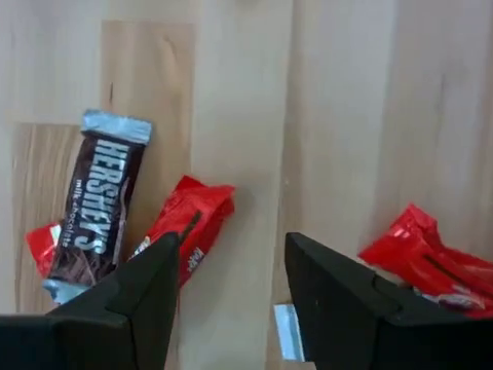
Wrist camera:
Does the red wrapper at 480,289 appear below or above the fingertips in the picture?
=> The red wrapper at 480,289 appears below the fingertips in the picture.
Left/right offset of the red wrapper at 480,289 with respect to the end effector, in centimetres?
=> Roughly 11.7 cm to the right for the red wrapper at 480,289.
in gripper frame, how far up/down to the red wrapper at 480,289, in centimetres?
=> The up/down offset of the red wrapper at 480,289 from the tool axis, in the gripper's own frame, is 4.0 cm down.
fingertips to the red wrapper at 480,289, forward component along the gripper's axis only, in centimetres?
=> 3.0 cm more.
